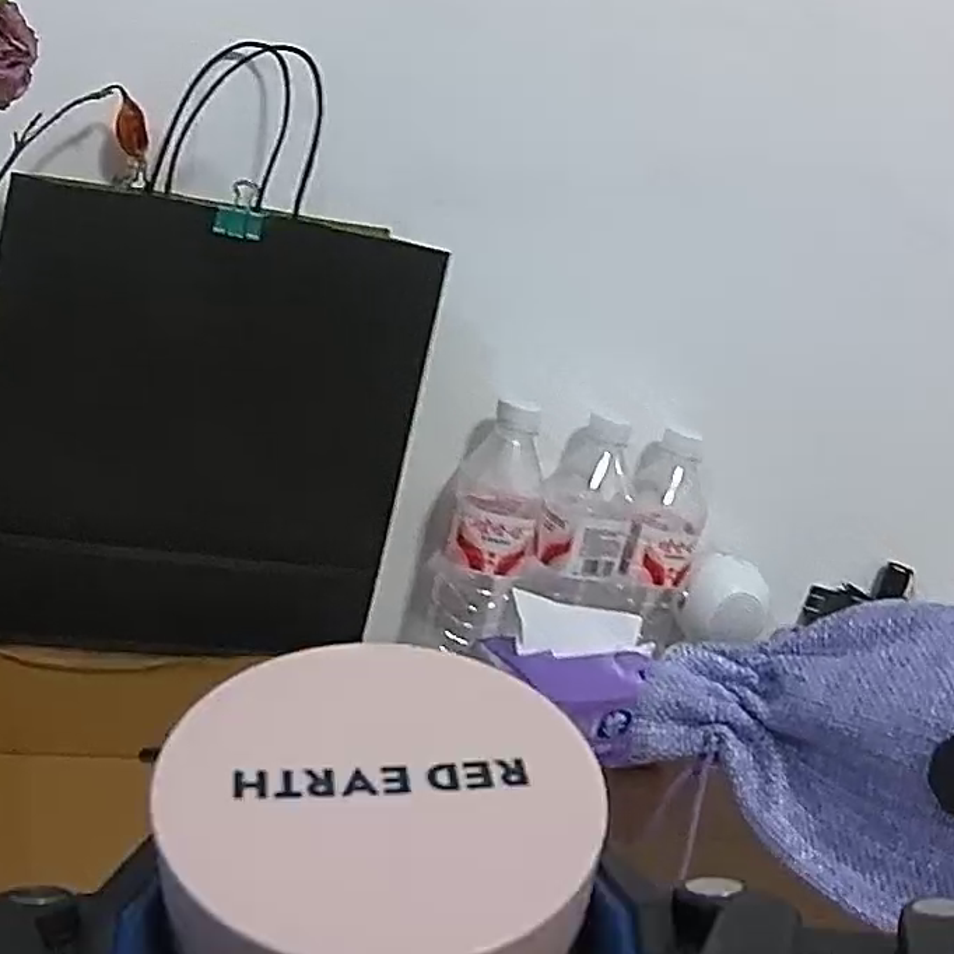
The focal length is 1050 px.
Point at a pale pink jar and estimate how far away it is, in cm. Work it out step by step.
Location: (376, 881)
Edges: (161, 888), (591, 888)
Apparent size = 591 − 161 = 430 px
Actual size ≈ 4.6 cm
Distance from the camera = focal length × actual size ÷ apparent size = 1050 × 4.6 ÷ 430 = 11.2 cm
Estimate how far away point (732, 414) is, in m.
0.81
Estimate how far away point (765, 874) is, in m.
0.63
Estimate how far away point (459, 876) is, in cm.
10.8
